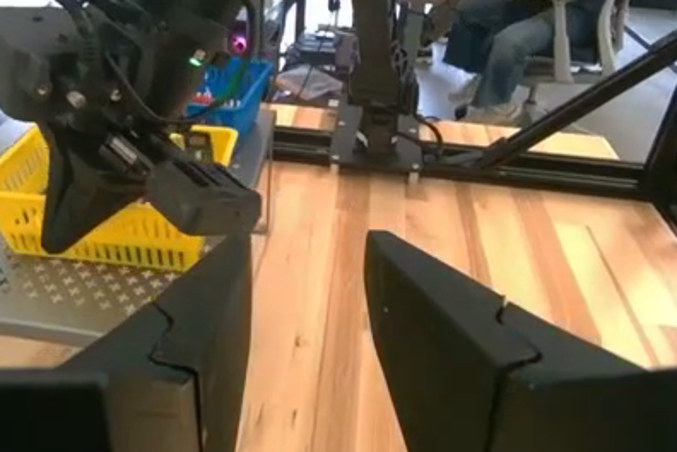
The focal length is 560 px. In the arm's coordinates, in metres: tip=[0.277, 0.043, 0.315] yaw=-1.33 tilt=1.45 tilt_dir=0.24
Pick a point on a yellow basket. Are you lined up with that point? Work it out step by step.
Yellow basket: at (161, 243)
Where the gripper would land if lowered vertically: below the image
Error right in the image ~ -0.073 m
Error up in the image ~ 0.200 m
Image right, in the arm's axes = (cos(yaw), sin(yaw)) = (cos(-1.33), sin(-1.33)) = (0.238, -0.971)
Image up, in the arm's axes = (-sin(yaw), cos(yaw)) = (0.971, 0.238)
Move = error right * image right + error up * image up = -0.073 * (0.238, -0.971) + 0.200 * (0.971, 0.238) = (0.177, 0.118) m
Target = tip + move = (0.277, 0.043) + (0.177, 0.118) = (0.454, 0.161) m
Length of the move = sqrt(0.177**2 + 0.118**2) = 0.213 m
Lined up (within 0.02 m)? 0.213 >= 0.02, so no
